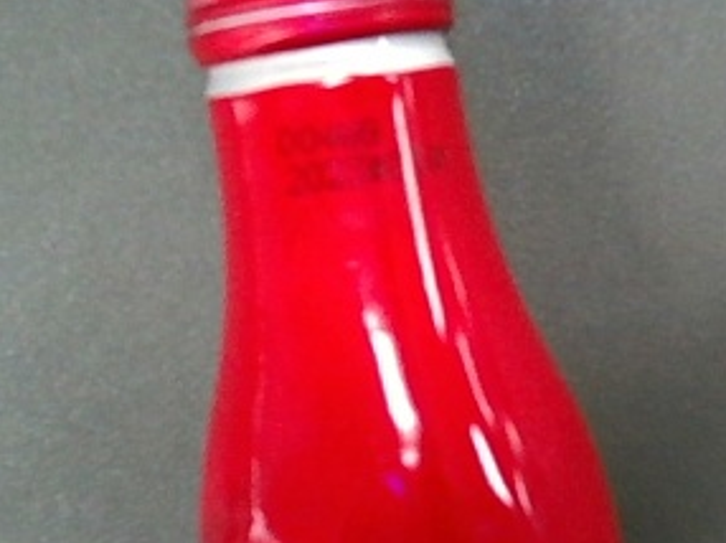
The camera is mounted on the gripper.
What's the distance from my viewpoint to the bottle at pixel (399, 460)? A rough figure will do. about 103 mm
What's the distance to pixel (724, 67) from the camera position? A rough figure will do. about 131 mm
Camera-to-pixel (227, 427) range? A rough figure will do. about 114 mm
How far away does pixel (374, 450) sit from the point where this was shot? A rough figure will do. about 104 mm
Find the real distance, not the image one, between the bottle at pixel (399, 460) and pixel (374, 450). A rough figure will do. about 3 mm
